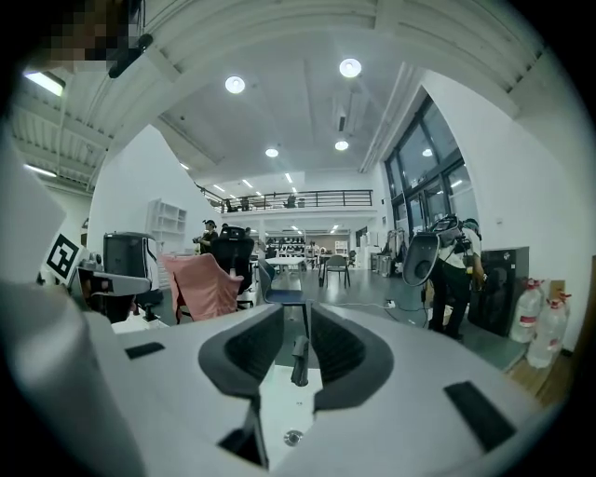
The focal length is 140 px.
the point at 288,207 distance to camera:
6.57 meters
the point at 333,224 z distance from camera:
6.53 meters
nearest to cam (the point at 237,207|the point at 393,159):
the point at 393,159
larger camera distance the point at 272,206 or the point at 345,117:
the point at 272,206
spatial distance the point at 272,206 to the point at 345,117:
4.80 meters
